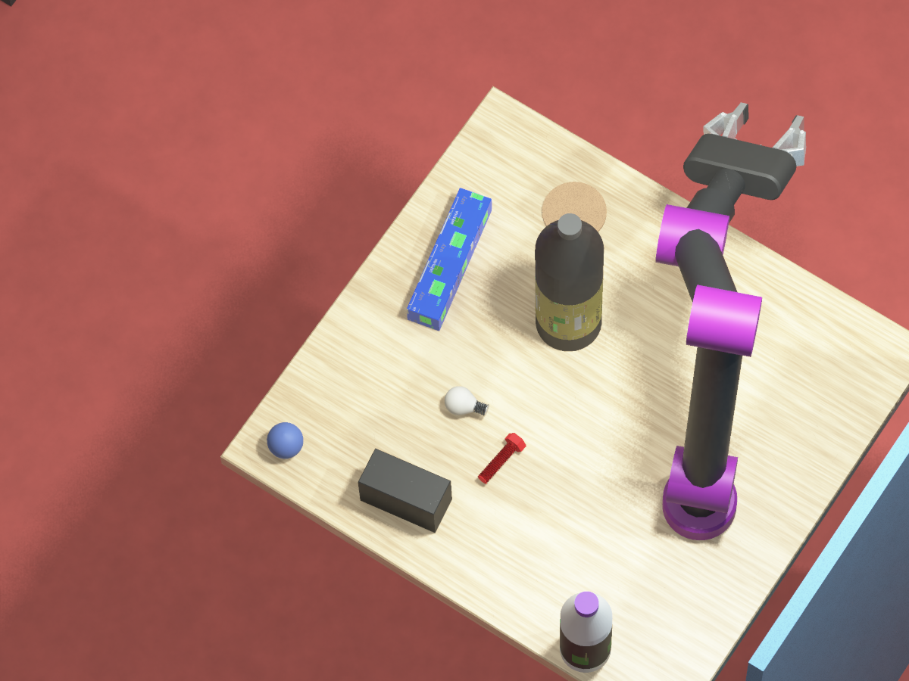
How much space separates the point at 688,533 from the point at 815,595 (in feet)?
1.77

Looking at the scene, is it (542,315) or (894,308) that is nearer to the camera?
(542,315)

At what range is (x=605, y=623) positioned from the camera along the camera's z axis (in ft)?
16.04

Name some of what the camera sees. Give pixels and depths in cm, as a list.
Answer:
- box (449,259): 519.4 cm
- bolt (502,456): 510.5 cm

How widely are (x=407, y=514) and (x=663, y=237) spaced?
52.4 centimetres

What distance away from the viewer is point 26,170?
6.27m

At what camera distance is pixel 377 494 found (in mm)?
5050

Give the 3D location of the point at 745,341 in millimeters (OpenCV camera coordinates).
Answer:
(347, 1, 4682)

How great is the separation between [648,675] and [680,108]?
59.64 inches

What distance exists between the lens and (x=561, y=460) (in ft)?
16.80

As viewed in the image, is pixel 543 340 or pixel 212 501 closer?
pixel 543 340

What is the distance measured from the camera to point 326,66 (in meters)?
6.33

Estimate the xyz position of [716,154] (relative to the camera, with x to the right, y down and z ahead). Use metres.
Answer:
(0.332, -0.236, 4.967)

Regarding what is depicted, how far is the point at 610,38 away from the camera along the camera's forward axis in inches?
249.53

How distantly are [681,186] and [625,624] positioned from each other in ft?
4.44

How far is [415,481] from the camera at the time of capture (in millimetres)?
5039

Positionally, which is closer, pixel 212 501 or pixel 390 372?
pixel 390 372

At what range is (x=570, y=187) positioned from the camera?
526.8 cm
